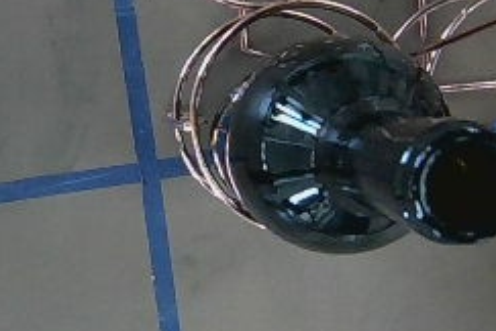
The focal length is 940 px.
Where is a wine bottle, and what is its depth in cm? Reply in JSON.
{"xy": [341, 150], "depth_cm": 27.0}
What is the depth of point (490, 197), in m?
0.208
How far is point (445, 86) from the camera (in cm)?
45.7
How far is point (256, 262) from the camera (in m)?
0.466
